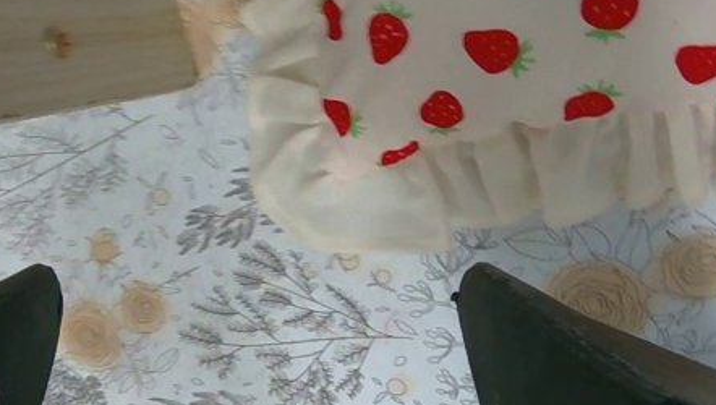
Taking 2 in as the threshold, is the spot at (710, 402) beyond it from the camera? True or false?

True

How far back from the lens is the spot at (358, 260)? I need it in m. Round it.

0.33

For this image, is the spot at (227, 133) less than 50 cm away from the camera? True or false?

True

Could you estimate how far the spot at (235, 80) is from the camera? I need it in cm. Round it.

32

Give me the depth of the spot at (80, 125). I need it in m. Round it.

0.35

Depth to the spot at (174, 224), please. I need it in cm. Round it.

35

